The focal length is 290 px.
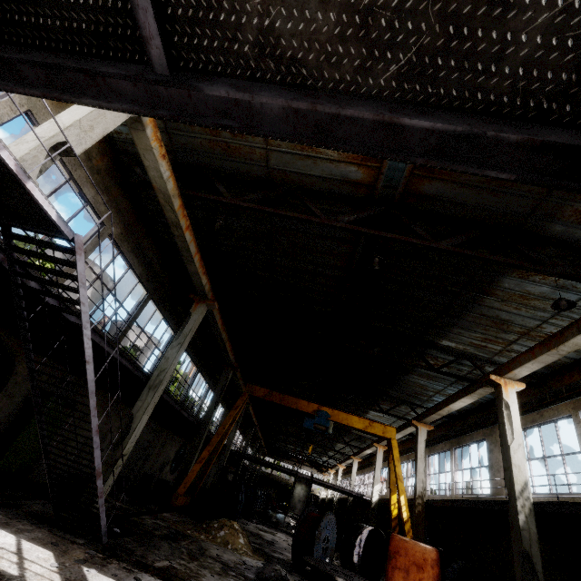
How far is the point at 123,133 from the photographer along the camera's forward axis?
361 inches

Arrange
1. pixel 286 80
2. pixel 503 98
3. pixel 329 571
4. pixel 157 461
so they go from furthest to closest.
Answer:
pixel 157 461 > pixel 329 571 > pixel 286 80 > pixel 503 98

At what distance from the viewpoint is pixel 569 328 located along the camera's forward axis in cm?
838

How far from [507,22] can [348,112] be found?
77cm

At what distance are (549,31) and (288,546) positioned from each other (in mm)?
20634

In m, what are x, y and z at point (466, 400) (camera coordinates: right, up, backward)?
(8.04, -5.05, -13.30)

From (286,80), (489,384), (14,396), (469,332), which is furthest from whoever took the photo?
(469,332)

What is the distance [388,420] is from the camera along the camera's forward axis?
24625 mm

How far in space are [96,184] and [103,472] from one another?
8998 mm

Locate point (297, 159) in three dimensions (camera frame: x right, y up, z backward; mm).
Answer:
(195, 3754, -8312)

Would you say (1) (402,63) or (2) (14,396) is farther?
(2) (14,396)

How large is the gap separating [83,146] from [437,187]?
8189 millimetres

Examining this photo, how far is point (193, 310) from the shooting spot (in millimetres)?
12242

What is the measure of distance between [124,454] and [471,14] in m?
12.0

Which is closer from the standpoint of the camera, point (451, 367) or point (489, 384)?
point (489, 384)

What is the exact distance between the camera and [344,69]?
1.65m

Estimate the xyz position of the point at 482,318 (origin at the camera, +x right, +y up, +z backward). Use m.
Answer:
(7.45, -1.07, -11.27)

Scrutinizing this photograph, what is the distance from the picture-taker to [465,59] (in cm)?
147

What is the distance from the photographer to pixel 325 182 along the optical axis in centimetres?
868

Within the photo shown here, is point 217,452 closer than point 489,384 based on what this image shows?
No

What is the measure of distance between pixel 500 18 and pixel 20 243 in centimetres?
2240

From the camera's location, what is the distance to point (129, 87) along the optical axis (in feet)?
6.50

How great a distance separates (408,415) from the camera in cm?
2212
